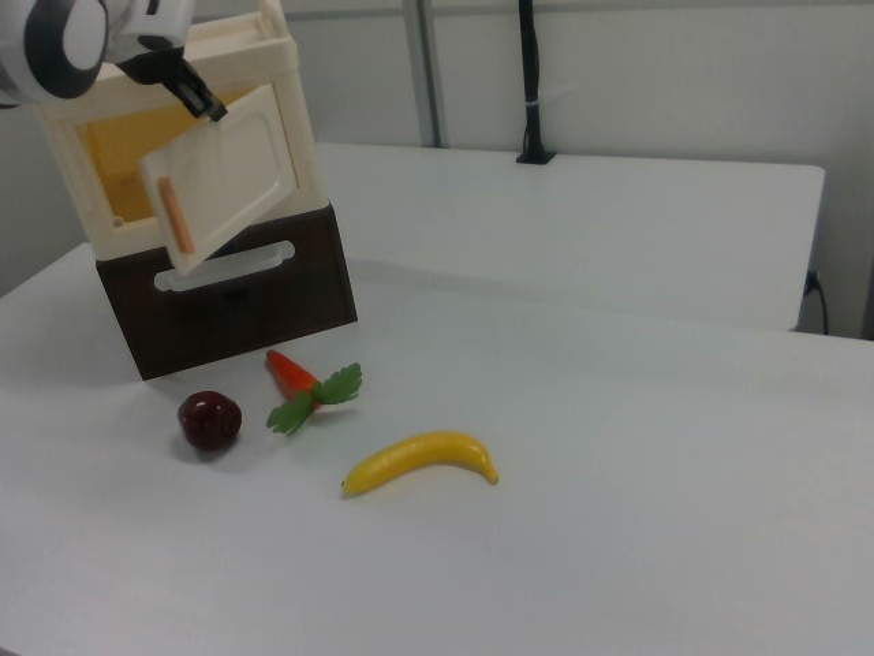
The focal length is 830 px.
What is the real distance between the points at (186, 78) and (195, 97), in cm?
2.2
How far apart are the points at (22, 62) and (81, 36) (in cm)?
5.6
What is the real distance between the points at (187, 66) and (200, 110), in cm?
5.1
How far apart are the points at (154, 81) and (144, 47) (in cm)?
6.9
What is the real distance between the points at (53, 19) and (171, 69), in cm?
19.0
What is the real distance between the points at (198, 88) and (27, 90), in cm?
25.6
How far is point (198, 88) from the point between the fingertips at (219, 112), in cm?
7.0
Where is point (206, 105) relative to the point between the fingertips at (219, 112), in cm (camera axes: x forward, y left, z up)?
-10.2, -1.3, -1.9
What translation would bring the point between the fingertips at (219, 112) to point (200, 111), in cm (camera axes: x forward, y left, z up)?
-10.3, -0.5, -2.5
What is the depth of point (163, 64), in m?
0.89
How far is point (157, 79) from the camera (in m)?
0.90
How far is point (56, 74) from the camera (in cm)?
73.1
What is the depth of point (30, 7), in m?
0.71
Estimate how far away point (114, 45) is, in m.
0.83
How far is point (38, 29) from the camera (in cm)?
71.2
